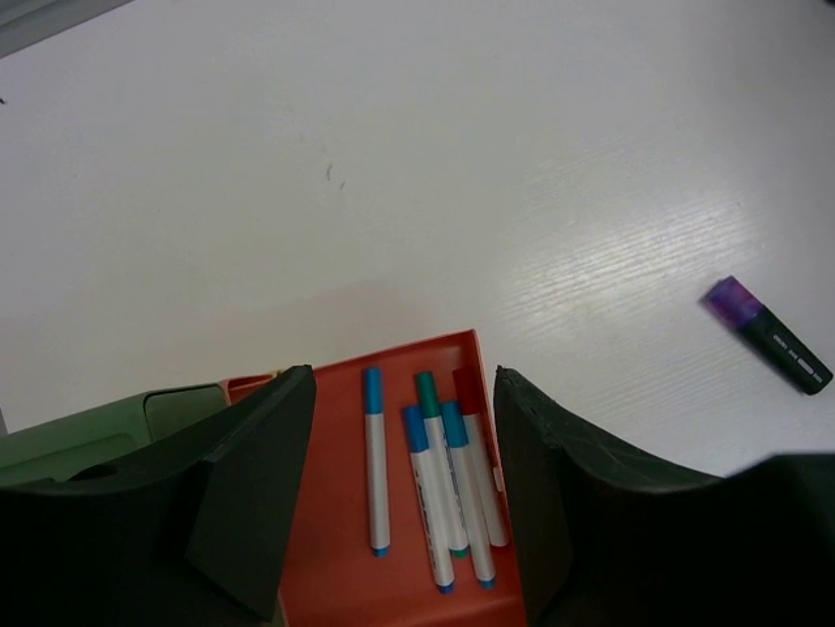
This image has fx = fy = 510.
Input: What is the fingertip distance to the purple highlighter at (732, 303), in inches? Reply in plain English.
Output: Distance from the claw tips to the purple highlighter at (732, 303) is estimated at 13.1 inches.
